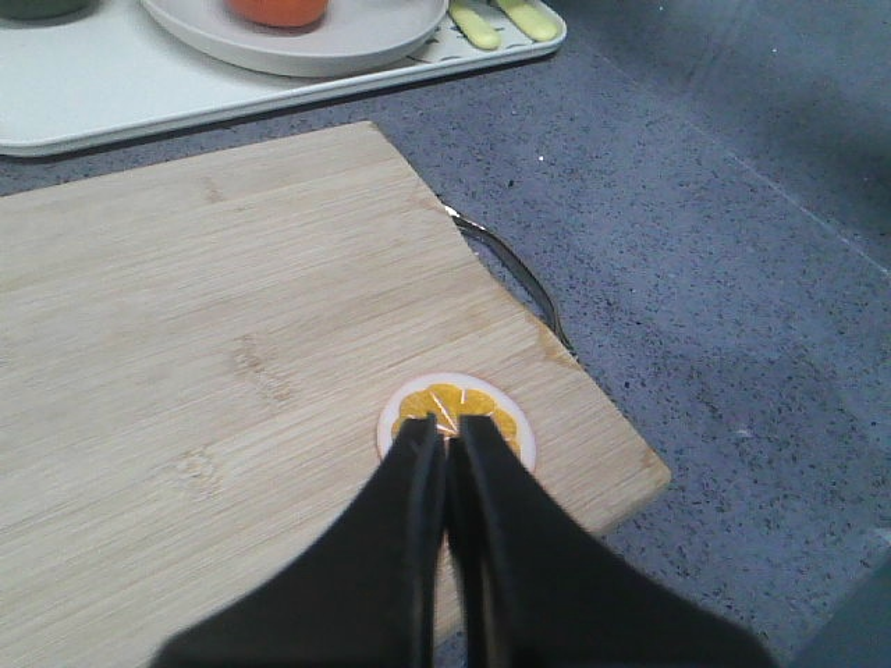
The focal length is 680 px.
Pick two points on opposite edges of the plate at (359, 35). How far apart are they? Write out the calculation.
Actual span ≈ 14.5 cm
Edge pixels: (178, 38), (426, 38)
Apparent span = 426 - 178 = 248 px
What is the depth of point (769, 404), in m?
0.308
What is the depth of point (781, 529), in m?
0.267
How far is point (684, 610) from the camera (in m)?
0.065
